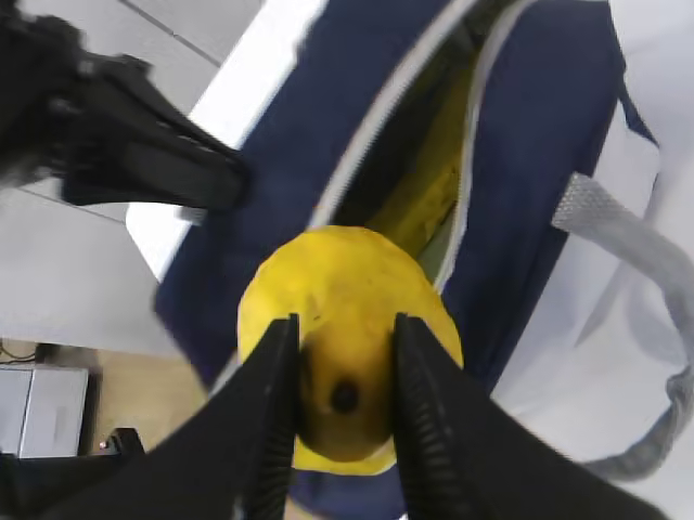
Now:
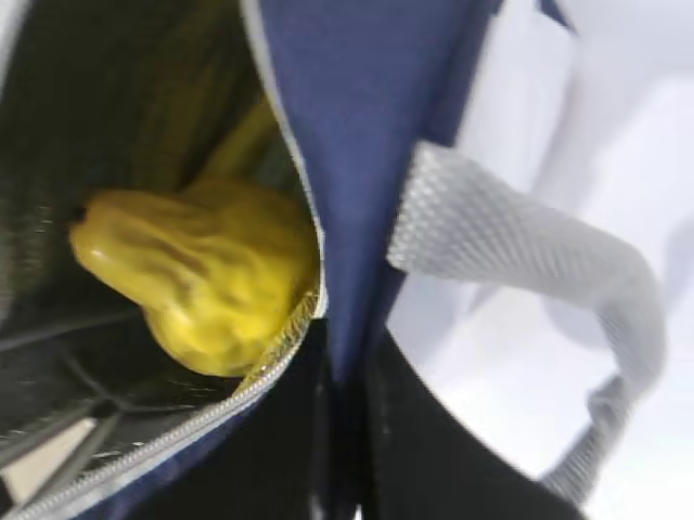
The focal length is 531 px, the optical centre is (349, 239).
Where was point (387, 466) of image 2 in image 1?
on the gripper
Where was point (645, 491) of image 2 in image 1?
out of view
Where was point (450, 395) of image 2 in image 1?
[576, 409]
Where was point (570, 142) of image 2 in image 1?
[673, 215]
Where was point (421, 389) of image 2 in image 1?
on the gripper
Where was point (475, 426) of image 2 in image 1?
[598, 434]
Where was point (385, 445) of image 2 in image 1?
on the gripper
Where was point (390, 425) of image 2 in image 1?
on the gripper
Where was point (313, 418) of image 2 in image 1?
on the gripper
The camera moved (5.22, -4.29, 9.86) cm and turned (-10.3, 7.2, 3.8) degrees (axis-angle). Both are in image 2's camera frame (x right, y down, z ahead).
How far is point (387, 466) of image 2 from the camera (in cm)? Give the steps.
Match in image 1: it moves with the camera, so can't triangulate
Depth by eye ≈ 6.6 cm
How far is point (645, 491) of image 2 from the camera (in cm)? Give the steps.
Match in image 1: out of view, so can't triangulate
Depth by eye ≈ 22.4 cm
